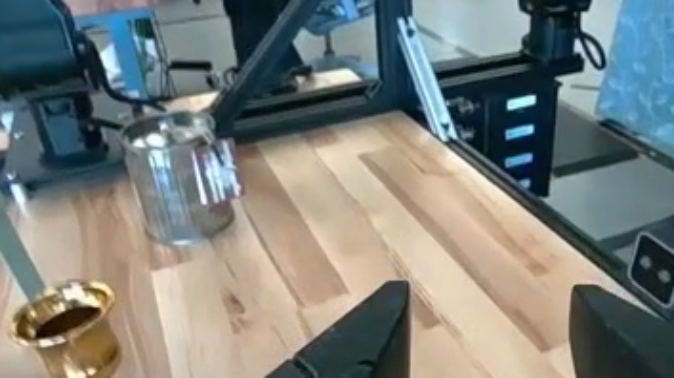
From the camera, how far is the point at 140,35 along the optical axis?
5.689ft

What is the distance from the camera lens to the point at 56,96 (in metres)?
0.64

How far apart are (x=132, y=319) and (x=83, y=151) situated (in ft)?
0.89

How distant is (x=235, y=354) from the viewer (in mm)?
428

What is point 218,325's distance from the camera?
1.495 feet

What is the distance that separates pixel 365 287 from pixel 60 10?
1.250 feet

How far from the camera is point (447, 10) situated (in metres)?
3.51

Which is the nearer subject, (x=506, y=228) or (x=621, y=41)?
(x=506, y=228)

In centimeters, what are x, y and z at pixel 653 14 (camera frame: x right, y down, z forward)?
(126.7, -70.6, 233.6)

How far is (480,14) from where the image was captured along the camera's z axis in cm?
339.6

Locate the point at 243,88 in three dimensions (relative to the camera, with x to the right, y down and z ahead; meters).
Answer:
(-0.099, -0.109, 0.711)

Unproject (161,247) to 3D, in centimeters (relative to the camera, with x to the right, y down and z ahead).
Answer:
(-14.6, 5.0, 55.3)

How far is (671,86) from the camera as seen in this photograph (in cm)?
236.2

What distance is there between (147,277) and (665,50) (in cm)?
241.0

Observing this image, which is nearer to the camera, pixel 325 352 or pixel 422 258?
pixel 325 352

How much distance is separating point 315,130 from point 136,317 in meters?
0.34

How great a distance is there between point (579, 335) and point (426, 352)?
0.32m

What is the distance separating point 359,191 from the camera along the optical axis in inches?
23.79

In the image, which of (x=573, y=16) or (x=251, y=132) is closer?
(x=251, y=132)

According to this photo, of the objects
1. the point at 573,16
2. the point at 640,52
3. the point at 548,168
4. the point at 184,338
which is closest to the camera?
the point at 184,338

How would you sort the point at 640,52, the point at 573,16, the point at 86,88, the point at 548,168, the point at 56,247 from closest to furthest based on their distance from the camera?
the point at 56,247 < the point at 86,88 < the point at 573,16 < the point at 548,168 < the point at 640,52

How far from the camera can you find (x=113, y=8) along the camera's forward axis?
5.273 feet

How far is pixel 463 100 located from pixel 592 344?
0.73m
